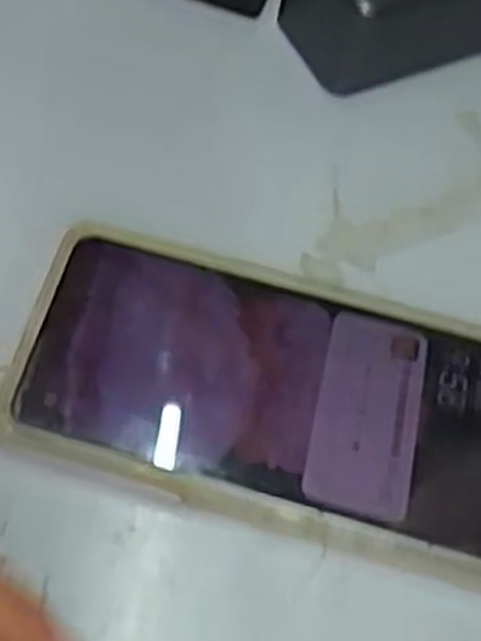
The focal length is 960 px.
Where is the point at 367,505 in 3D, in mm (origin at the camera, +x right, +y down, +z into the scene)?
(37, 53, 297)

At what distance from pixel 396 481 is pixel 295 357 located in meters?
0.048

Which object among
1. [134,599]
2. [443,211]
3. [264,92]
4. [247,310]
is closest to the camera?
[134,599]

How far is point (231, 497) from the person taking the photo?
0.294 metres

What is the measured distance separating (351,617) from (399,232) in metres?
0.137

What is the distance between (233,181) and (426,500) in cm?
17.5

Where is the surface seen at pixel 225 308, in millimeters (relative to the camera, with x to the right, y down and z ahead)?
(-5, -4, 322)

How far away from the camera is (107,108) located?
42.4cm

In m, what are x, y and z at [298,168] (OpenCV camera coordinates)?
(0.024, -0.065, 0.406)

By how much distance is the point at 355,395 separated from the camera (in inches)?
12.30

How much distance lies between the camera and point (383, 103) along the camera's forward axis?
393 millimetres

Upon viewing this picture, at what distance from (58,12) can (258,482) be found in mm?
235

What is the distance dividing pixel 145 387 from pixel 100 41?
7.31 inches

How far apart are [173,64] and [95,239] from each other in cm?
12.4

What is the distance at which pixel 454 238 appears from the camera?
36.4 cm

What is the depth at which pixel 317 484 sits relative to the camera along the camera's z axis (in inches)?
11.68

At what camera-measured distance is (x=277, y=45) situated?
1.315 ft

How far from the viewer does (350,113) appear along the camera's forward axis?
39.6cm

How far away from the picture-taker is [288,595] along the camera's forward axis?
0.294 m

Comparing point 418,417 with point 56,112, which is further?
point 56,112

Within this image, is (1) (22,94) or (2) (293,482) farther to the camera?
(1) (22,94)

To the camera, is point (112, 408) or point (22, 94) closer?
point (112, 408)

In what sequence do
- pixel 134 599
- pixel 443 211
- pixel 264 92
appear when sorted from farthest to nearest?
pixel 264 92 → pixel 443 211 → pixel 134 599
